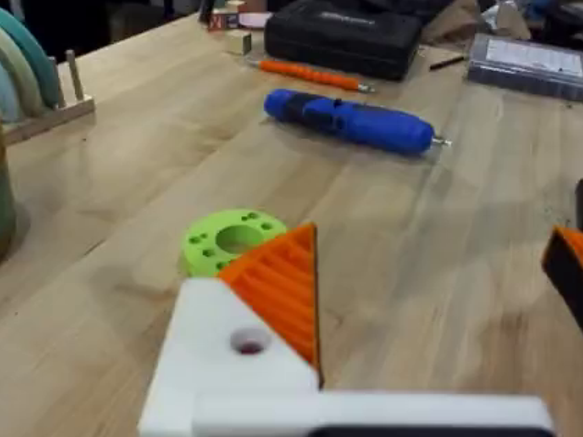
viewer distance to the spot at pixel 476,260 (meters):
0.439
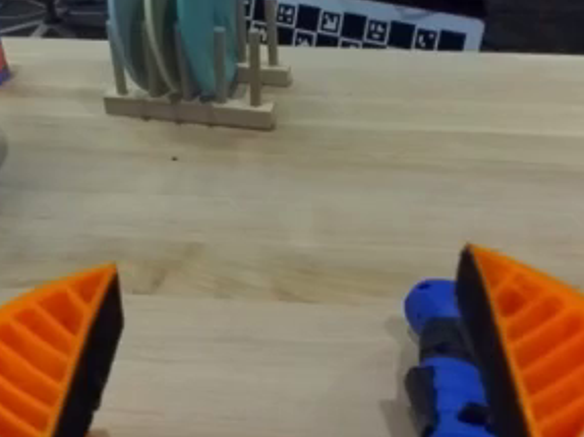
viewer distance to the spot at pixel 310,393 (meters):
0.358
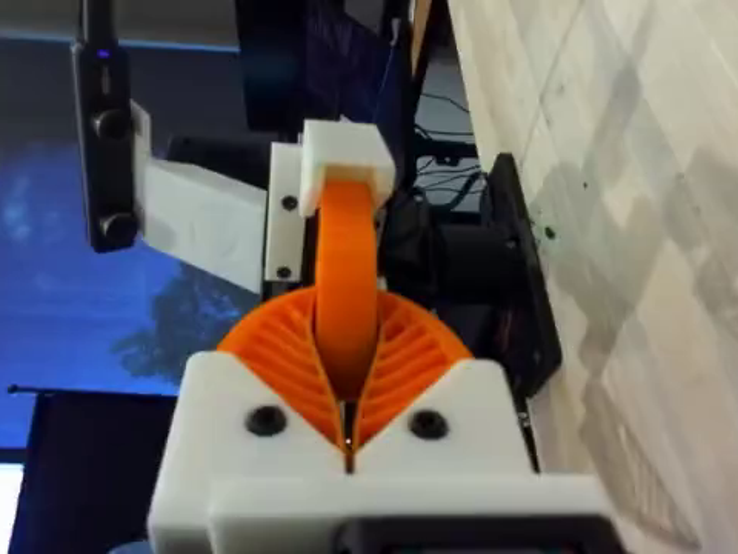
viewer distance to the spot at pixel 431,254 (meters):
0.418
